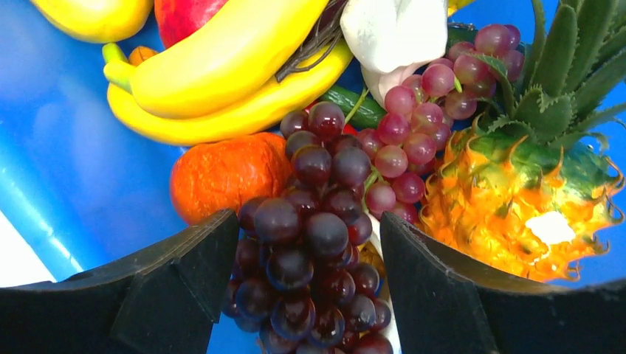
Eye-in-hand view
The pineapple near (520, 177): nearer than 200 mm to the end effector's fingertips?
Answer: Yes
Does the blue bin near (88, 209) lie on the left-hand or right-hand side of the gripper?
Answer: Left
